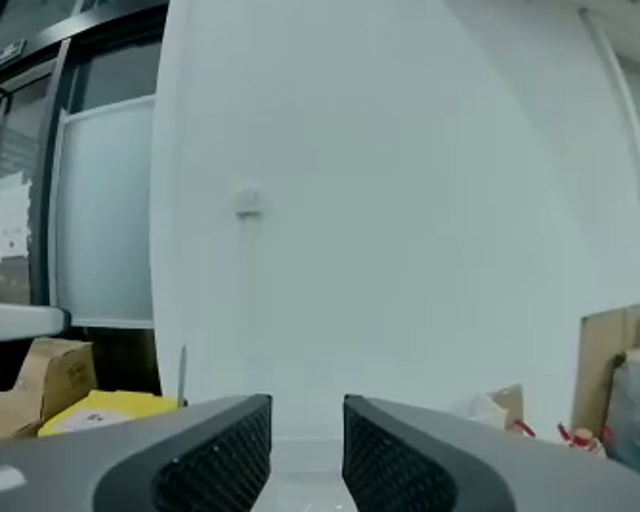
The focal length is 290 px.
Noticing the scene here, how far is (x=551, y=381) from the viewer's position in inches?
38.13

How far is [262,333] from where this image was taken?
0.956m

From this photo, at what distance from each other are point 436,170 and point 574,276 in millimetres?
746

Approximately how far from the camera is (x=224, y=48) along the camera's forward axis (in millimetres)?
993

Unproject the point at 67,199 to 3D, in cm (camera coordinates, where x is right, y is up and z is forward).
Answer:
(-142.5, 32.7, 129.9)

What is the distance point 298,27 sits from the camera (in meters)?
1.004

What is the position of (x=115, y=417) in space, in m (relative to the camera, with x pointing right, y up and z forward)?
(-0.629, -0.503, 0.706)

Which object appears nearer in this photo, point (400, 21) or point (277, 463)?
point (277, 463)

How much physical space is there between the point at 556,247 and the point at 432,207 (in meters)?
0.576

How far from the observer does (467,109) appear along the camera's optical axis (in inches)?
39.60

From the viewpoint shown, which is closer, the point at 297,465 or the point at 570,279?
the point at 297,465

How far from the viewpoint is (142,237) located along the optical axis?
4.205ft

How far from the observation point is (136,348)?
1.325 meters

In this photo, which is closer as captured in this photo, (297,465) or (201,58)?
(297,465)

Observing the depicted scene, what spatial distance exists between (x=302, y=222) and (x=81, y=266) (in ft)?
4.195

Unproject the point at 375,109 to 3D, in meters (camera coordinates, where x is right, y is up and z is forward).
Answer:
(0.207, 0.538, 0.996)

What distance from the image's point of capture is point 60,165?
4.261 feet

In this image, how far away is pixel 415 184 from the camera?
0.988 metres

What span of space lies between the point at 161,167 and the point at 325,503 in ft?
4.246

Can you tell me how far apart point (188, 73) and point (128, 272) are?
3.180ft

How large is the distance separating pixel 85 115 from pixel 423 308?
80.37 inches
